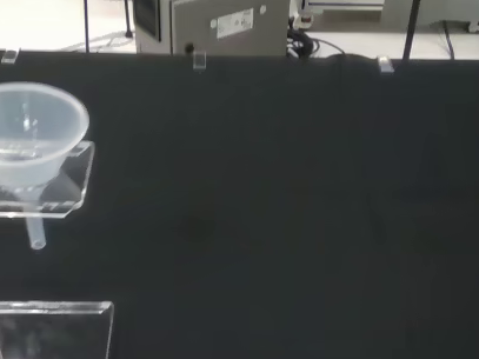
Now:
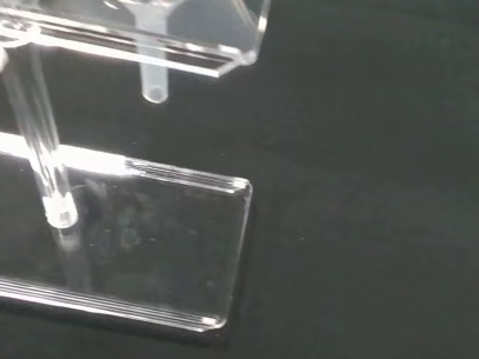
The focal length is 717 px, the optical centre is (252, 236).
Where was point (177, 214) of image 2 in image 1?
[65, 330]
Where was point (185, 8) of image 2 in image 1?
[46, 190]
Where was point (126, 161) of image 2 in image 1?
[30, 304]
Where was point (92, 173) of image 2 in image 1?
[7, 314]
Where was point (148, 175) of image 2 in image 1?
[45, 311]
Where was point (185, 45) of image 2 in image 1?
[46, 205]
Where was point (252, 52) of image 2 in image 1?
[79, 203]
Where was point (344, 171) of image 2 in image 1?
[174, 288]
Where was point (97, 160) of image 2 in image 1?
[7, 307]
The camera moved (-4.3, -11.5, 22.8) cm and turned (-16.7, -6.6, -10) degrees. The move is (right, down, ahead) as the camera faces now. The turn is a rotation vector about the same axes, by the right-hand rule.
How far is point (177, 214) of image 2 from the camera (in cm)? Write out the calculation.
Match in image 1: (65, 330)
Lens distortion: small
Corrected for the turn = (65, 330) rotated by (16.7, 6.6, 10) degrees = (155, 94)
Disparity in y = 94 - 214 = -120 px
Pixels from centre = 94 - 236 = -142 px
Depth = (focal length * move down - pixels from centre * move ahead) / disparity = (717 * (-11.5) - (-142) * 22.8) / (-120) = (-8245.5 - (-3237.6)) / (-120) = -5007.9 / (-120) = 41.7 cm
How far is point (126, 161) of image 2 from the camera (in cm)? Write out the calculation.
Match in image 1: (30, 304)
Lens distortion: small
Corrected for the turn = (30, 304) rotated by (16.7, 6.6, 10) degrees = (124, 62)
Disparity in y = 62 - 161 = -99 px
Pixels from centre = 62 - 236 = -174 px
Depth = (focal length * move down - pixels from centre * move ahead) / disparity = (717 * (-11.5) - (-174) * 22.8) / (-99) = (-8245.5 - (-3967.2)) / (-99) = -4278.3 / (-99) = 43.2 cm
